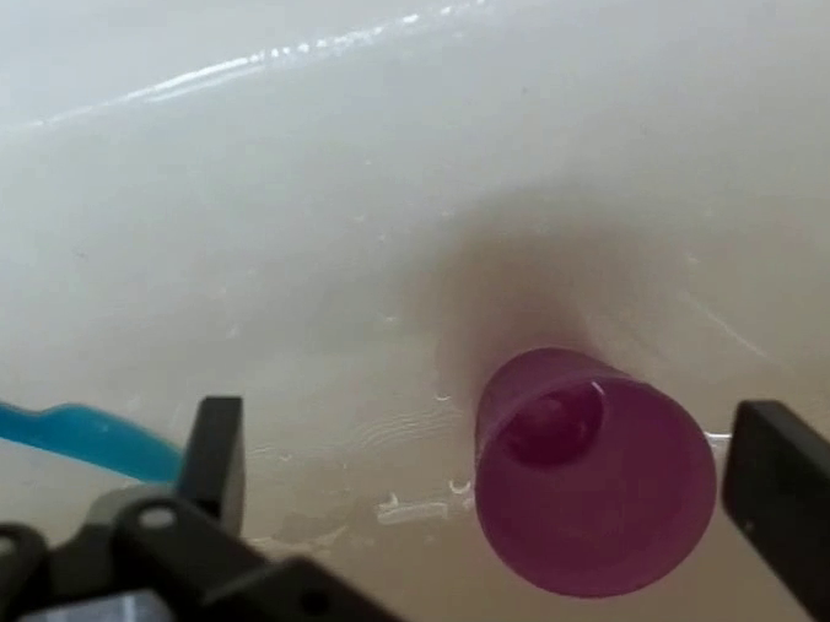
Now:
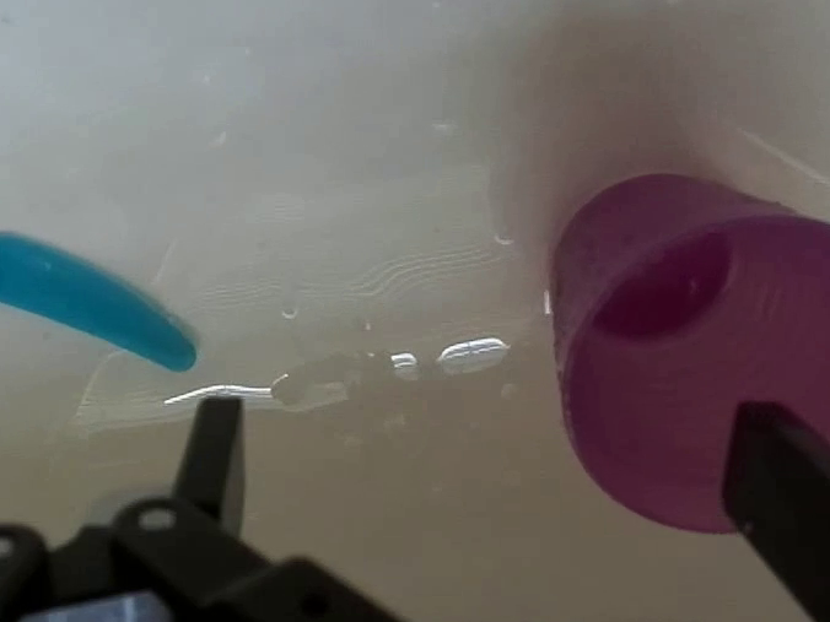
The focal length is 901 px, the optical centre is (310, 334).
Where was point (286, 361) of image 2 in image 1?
[283, 494]
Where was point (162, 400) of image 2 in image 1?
hidden
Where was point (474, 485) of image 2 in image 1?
[433, 589]
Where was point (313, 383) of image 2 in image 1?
[304, 511]
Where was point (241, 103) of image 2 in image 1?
[247, 307]
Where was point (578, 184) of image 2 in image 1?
[490, 357]
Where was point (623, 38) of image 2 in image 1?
[511, 257]
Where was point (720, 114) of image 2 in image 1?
[584, 306]
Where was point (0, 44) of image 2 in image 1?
[77, 272]
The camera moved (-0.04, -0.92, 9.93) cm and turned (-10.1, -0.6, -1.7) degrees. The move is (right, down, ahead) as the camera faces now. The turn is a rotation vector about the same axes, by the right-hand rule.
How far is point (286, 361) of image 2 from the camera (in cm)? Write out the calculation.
In image 1: (283, 494)
Lens distortion: small
Corrected for the turn = (283, 494) rotated by (10.1, 0.6, 1.7) degrees = (290, 333)
Shift in y = 333 - 361 = -28 px
Pixels from centre = 333 - 334 = -1 px
Depth = (focal length × move down - pixels from centre × move ahead) / shift = (901 × (-0.92) - (-1) × 9.93) / (-28) = (-828.92 - (-9.93)) / (-28) = -818.99 / (-28) = 29.2 cm
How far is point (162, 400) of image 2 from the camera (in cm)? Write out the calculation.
In image 1: hidden, so can't triangulate
Estimated depth ≈ 30.4 cm
